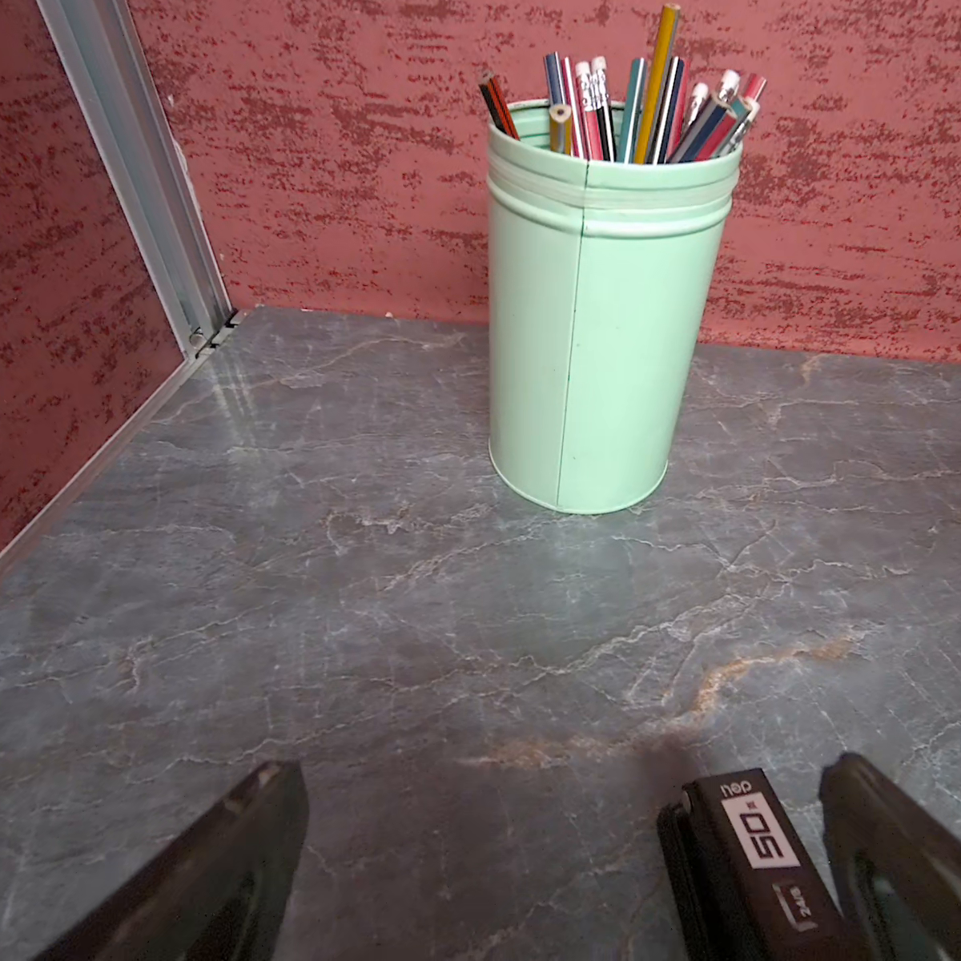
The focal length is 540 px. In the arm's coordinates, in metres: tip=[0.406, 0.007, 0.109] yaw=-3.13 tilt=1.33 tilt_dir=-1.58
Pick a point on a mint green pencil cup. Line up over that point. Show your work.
Mint green pencil cup: at (605, 235)
Where the gripper would land: (535, 933)
Error right in the picture ≈ 0.014 m
Error up in the picture ≈ 0.160 m
Picture right, in the arm's axes = (cos(yaw), sin(yaw)) = (cos(-3.13), sin(-3.13)) = (-1.000, -0.012)
Picture up, in the arm's axes = (-sin(yaw), cos(yaw)) = (0.012, -1.000)
Move = error right · picture right + error up · picture up = 0.014 · (-1.000, -0.012) + 0.160 · (0.012, -1.000) = (-0.012, -0.160) m
Goal = tip + move = (0.406, 0.007) + (-0.012, -0.160) = (0.394, -0.153) m
Distance to move = √((-0.012)² + (-0.160)²) = 0.160 m
Already lined up (within 0.02 m)? 0.160 ≥ 0.02, so no
